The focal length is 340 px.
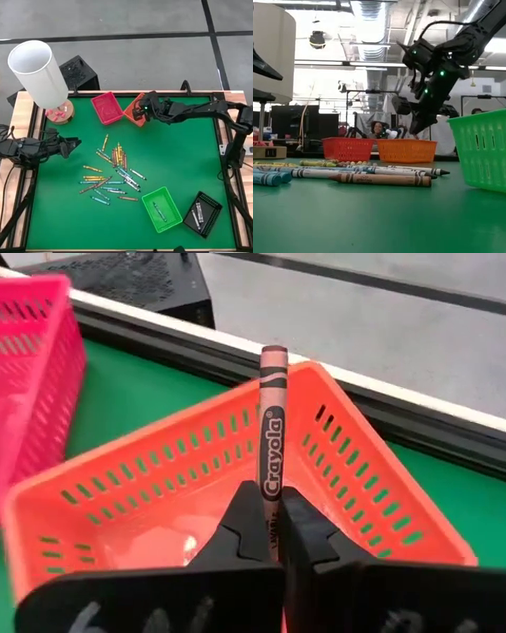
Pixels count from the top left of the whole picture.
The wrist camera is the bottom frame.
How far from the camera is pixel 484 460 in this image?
208 mm

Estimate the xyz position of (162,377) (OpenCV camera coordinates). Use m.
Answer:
(-0.065, -0.047, 0.243)

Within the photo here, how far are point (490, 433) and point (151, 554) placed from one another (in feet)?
0.674

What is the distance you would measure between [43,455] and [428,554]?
0.630 ft

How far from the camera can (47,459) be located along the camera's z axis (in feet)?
0.599

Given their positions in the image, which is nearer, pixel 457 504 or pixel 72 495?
pixel 72 495

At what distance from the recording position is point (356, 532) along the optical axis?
7.17 inches

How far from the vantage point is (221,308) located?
4.803 feet

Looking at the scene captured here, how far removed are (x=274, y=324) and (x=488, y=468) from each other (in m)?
1.292

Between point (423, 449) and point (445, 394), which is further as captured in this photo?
point (445, 394)

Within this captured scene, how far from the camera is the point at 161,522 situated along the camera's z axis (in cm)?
19.1

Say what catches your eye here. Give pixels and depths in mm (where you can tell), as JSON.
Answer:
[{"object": "orange tray", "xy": [212, 481]}, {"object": "red-brown crayon", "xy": [272, 433], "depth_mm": 103}]

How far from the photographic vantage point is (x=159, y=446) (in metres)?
0.160

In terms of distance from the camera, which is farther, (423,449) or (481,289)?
(481,289)

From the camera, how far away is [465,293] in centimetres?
143.0

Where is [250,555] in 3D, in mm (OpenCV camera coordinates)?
(-1, 21, 64)

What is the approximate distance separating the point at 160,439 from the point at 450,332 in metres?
1.485

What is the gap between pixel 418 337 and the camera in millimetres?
1338
